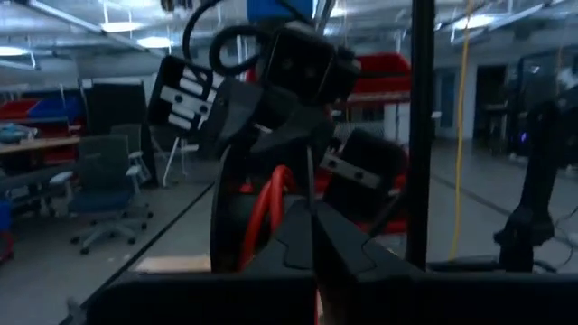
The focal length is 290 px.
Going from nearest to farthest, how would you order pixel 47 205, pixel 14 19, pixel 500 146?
1. pixel 47 205
2. pixel 14 19
3. pixel 500 146

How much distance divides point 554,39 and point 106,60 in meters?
7.416

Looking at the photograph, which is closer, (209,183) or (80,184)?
(80,184)

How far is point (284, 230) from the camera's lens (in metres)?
0.079

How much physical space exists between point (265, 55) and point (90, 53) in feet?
20.110

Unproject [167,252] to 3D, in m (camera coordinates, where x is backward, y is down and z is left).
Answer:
(-2.565, 0.769, 1.087)

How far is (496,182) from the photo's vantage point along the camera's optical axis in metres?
4.090

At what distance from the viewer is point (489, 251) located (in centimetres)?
233.0

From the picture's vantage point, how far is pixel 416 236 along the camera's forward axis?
0.656m

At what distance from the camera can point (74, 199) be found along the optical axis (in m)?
2.747

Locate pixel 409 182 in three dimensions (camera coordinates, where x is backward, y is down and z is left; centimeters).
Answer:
(-63.6, 3.9, -25.9)

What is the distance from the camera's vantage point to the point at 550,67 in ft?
15.301

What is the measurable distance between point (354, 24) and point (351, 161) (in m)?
4.724

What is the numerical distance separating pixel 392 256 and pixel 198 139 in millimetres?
177

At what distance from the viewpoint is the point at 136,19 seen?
4.406 meters

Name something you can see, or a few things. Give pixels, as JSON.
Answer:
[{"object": "red cord", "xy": [266, 209]}]

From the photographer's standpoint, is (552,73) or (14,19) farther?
(552,73)

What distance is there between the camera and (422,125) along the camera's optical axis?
0.602 meters
